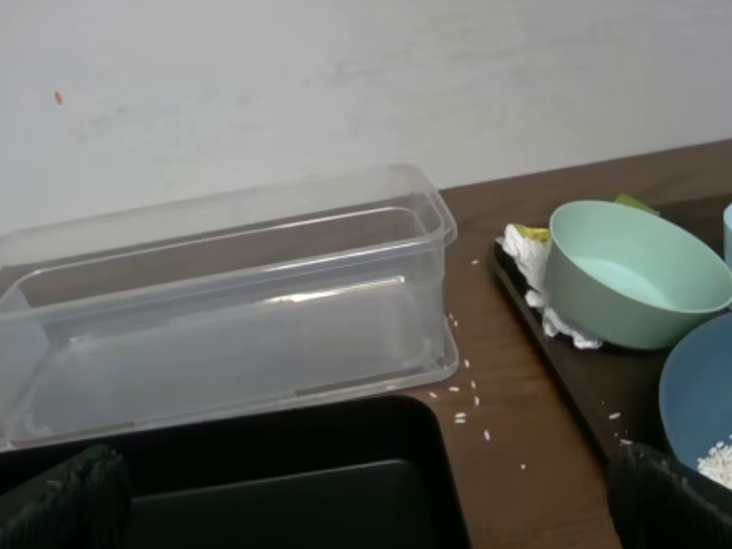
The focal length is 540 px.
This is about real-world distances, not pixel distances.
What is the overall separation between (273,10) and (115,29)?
0.476ft

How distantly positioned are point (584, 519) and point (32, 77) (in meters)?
0.570

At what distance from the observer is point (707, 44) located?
23.13 inches

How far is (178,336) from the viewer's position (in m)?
0.312

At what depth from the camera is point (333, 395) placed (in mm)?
342

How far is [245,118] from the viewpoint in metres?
0.552

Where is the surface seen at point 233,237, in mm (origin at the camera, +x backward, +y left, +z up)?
(-412, 101, 28)

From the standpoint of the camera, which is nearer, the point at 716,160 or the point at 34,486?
the point at 34,486

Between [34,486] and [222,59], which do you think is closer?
[34,486]

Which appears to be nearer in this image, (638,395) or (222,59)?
(638,395)

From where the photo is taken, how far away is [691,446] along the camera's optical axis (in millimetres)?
264

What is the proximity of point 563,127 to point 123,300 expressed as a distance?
507 mm

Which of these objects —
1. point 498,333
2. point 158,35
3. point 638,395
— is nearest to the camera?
point 638,395

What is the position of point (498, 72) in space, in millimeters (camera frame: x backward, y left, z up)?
(-568, -138, 211)

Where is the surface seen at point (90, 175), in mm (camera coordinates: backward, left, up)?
(-554, 283, 102)

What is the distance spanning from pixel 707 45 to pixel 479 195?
298 millimetres

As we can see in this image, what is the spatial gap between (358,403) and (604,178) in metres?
0.436

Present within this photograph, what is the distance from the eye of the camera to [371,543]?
25.4cm

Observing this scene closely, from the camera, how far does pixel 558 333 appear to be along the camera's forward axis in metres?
0.360

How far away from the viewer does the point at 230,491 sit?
0.289 m

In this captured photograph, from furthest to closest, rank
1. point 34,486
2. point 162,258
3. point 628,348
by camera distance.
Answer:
point 162,258, point 628,348, point 34,486

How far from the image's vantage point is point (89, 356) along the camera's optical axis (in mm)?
312

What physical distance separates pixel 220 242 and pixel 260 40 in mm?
225
